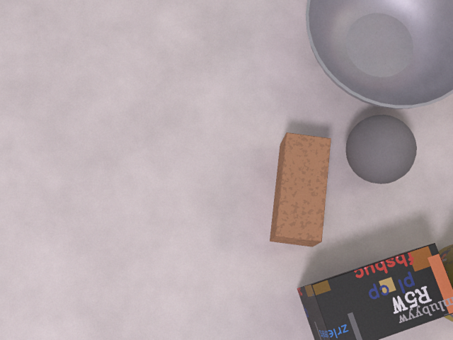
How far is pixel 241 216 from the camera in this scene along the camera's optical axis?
0.649 m

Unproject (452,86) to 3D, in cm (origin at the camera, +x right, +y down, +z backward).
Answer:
(21.8, -8.1, -63.7)

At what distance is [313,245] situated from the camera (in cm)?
63.3

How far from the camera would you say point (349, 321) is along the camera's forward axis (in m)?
0.557

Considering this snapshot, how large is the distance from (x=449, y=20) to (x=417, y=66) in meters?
0.056

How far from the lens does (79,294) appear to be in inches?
24.58

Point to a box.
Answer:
(300,190)

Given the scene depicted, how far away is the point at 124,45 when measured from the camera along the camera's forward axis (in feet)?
2.234

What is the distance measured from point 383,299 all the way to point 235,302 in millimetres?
144

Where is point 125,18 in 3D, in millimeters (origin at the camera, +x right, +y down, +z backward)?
(-105, -157, -688)

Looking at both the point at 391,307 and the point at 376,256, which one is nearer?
the point at 391,307

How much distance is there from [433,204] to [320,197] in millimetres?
132

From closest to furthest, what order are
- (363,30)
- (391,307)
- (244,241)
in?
(391,307), (244,241), (363,30)

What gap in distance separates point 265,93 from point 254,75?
2.3 centimetres

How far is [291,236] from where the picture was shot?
0.600 metres

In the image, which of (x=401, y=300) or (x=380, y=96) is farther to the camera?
(x=380, y=96)

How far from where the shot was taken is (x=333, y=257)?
646 mm

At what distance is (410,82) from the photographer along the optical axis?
2.231 ft
